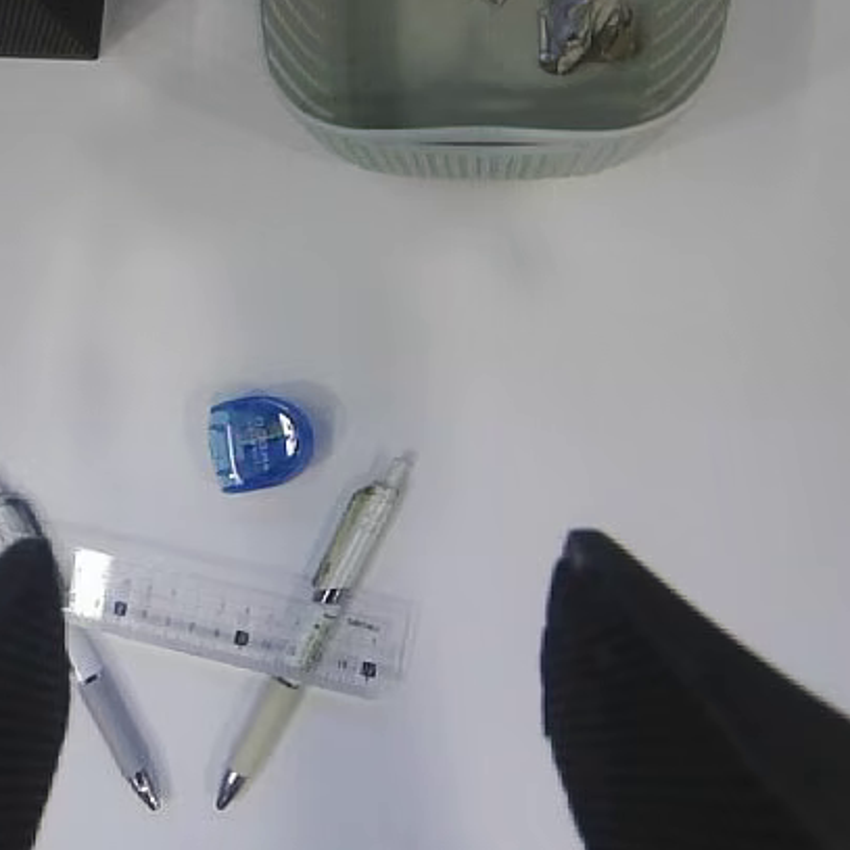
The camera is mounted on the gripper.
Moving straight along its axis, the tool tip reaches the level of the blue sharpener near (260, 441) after 24.9 centimetres.
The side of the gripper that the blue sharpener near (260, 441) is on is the left.
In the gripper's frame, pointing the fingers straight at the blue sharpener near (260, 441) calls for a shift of 1.0 centimetres left and 12.5 centimetres down.
